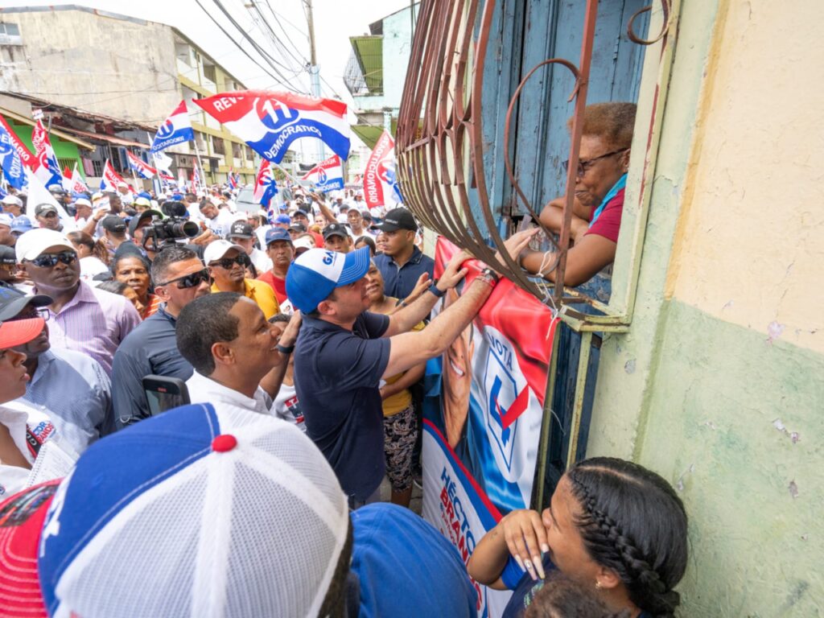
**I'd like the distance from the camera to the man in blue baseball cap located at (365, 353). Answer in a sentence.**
From the look of it, the man in blue baseball cap located at (365, 353) is 1.30 m from the camera.

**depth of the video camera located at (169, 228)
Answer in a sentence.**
The estimated depth of the video camera located at (169, 228) from the camera is 2.88 m.

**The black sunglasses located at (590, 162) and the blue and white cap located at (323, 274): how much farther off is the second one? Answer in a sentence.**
In this image, the blue and white cap located at (323, 274) is behind the black sunglasses located at (590, 162) by roughly 0.29 m.

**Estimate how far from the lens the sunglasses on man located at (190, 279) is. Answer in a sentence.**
Along the camera's viewing axis, the sunglasses on man located at (190, 279) is 1.74 m out.

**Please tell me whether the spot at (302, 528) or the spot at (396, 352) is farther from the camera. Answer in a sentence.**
Comparing the spot at (396, 352) and the spot at (302, 528), the more distant object is the spot at (396, 352).

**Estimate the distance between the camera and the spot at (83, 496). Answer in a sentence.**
In this image, the depth of the spot at (83, 496) is roughly 0.58 m.

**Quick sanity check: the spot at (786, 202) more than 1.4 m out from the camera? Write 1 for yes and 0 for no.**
0

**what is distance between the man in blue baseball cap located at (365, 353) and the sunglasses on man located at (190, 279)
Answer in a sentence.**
From the man in blue baseball cap located at (365, 353) to the sunglasses on man located at (190, 279) it is 0.81 m.

